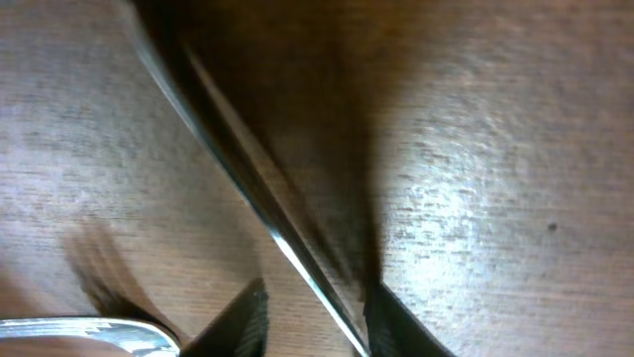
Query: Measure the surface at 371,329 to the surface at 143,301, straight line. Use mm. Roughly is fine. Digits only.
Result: 79
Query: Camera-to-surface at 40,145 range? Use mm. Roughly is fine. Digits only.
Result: 75
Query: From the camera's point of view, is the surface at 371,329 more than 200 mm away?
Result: no
